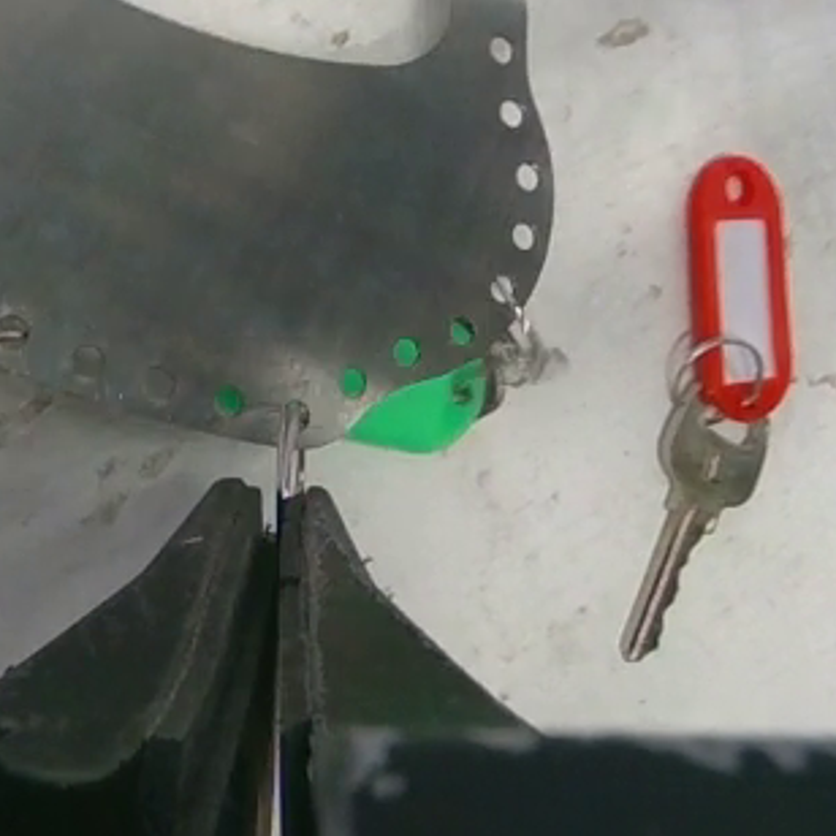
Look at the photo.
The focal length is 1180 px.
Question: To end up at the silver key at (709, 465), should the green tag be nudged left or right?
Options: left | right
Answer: right

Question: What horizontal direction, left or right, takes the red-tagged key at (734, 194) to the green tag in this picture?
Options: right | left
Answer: left

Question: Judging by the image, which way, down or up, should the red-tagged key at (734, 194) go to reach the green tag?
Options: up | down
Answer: down

